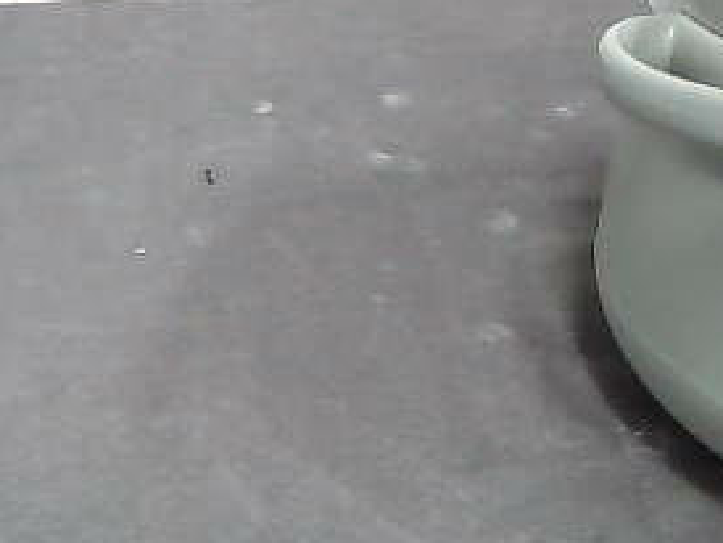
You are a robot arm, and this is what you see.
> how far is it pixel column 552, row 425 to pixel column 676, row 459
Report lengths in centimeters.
~3.7 centimeters
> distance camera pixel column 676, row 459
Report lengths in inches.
Somewhere near 13.6 inches.
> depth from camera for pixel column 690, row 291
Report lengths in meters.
It's about 0.309 meters away.
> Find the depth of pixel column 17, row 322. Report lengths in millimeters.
About 415 millimeters.
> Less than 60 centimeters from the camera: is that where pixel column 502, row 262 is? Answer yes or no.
Yes
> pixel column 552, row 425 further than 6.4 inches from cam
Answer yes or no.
Yes
